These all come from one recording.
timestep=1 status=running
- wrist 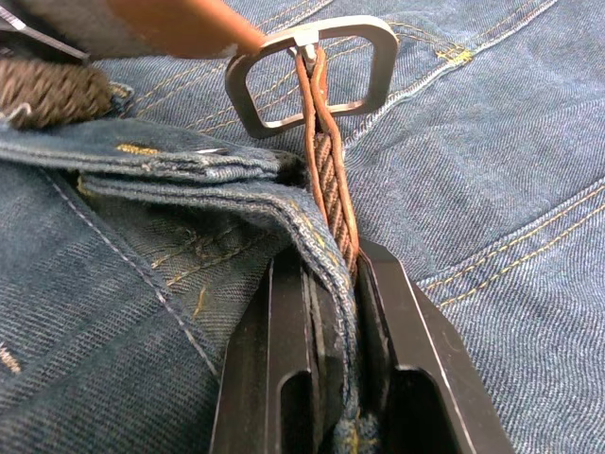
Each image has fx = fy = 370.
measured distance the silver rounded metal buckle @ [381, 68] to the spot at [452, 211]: 5.0 cm
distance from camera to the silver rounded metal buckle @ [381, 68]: 11.0 cm
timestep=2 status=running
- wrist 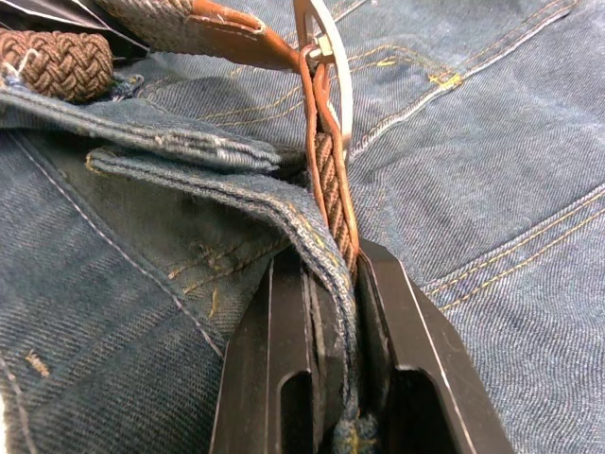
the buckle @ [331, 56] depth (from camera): 9.1 cm
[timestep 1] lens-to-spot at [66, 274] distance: 9.0 cm
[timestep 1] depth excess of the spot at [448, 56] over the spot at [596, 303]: 6.4 cm
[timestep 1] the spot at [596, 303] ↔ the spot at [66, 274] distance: 14.1 cm
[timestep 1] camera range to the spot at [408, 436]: 6.0 cm
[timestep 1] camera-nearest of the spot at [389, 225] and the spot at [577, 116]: the spot at [389, 225]
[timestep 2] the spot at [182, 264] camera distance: 9.8 cm
